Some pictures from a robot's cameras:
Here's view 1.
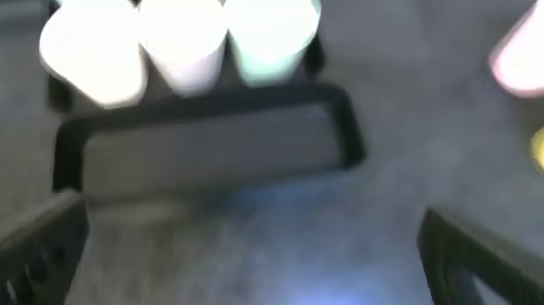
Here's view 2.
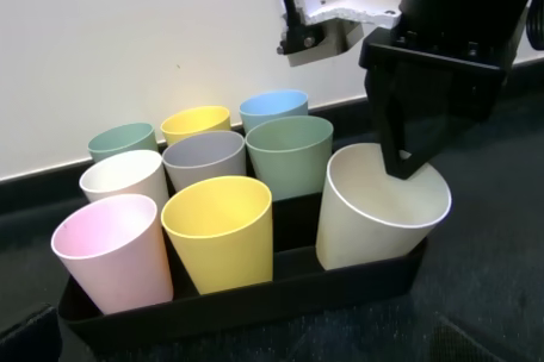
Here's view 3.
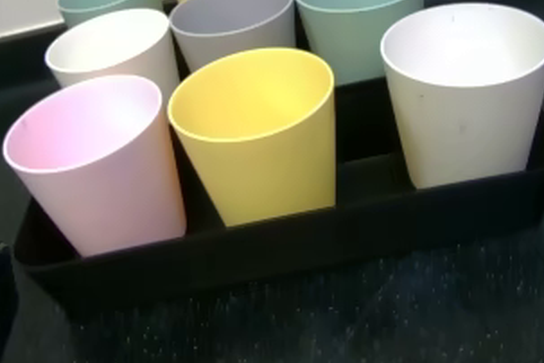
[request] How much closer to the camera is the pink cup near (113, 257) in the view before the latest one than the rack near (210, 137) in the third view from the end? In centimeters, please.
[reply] 9.9 cm.
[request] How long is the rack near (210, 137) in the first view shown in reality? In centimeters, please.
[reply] 28.7 cm.
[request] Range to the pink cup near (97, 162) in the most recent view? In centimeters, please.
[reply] 24.6 cm.
